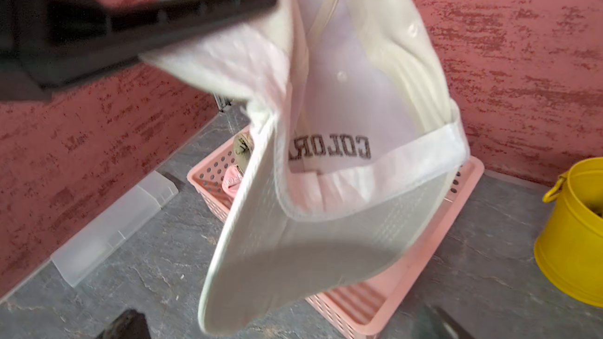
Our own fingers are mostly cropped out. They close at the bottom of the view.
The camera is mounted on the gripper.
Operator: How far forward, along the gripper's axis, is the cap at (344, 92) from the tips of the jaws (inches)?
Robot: about 4.5 in
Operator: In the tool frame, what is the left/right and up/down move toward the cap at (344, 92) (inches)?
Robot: 1.5 in right, 1.3 in up
